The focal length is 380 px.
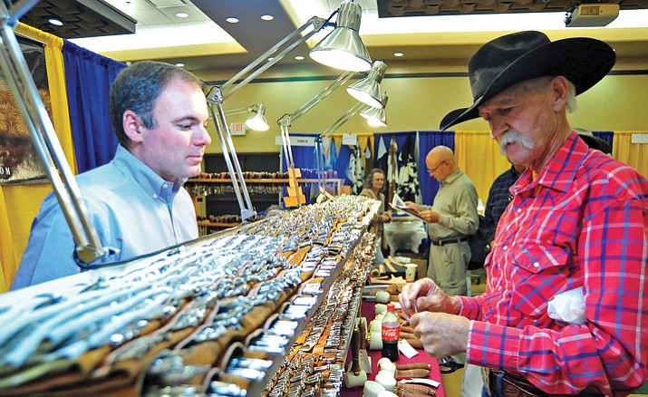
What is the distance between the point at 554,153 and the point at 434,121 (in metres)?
7.38

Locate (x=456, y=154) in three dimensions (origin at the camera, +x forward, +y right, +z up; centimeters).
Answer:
(800, 278, 92)

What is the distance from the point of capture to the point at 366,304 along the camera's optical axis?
3746 millimetres

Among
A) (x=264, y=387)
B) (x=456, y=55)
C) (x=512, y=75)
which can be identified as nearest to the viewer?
(x=264, y=387)

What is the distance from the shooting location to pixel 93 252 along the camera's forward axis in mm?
861

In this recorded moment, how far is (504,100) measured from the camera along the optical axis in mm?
1545

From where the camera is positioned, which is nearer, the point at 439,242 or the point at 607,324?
the point at 607,324

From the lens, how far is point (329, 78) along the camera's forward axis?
9.01m

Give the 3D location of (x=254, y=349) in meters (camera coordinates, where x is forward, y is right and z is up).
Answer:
(0.66, -0.12, -0.26)

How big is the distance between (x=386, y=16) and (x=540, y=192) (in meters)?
5.58

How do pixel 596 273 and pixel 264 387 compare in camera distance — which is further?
pixel 596 273

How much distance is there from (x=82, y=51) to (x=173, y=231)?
2245 mm

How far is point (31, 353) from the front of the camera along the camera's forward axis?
0.42 metres

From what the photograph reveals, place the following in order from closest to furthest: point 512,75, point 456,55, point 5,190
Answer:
point 512,75, point 5,190, point 456,55

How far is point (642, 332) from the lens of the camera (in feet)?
3.76

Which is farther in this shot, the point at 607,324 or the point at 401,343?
the point at 401,343

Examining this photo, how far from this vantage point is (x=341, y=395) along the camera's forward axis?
6.90 ft

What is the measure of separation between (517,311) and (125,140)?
5.76 feet

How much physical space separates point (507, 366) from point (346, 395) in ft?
3.53

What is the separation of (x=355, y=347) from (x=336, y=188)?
366 centimetres

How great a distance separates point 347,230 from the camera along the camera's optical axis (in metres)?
2.12

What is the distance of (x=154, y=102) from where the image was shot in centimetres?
156

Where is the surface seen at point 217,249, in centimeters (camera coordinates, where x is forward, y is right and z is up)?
(123, -34, -17)
